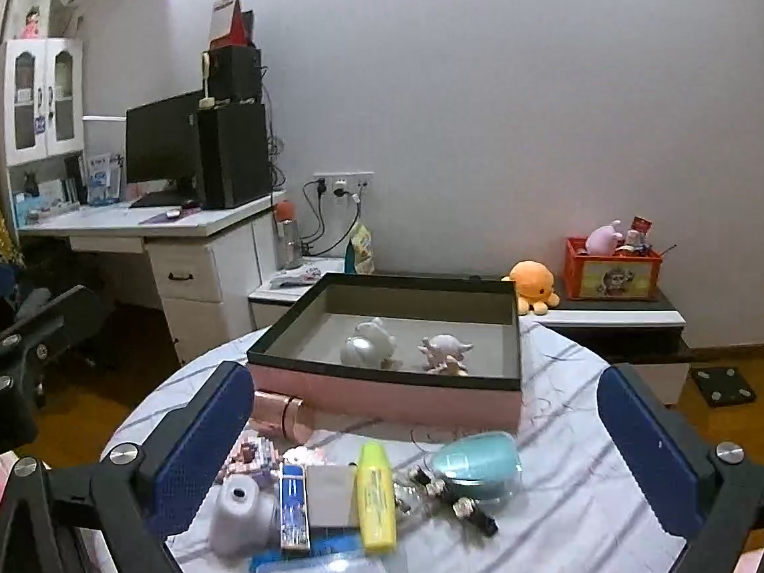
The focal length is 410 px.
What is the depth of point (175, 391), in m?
0.391
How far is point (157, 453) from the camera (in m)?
0.064
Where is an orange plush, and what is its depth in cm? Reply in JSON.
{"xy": [531, 284], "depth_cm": 122.8}
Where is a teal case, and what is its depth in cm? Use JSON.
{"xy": [478, 464], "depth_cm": 28.0}
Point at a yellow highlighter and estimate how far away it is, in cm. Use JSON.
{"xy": [376, 497], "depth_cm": 23.9}
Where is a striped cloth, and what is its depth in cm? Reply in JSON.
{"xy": [565, 541], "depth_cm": 22.5}
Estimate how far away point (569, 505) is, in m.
0.257
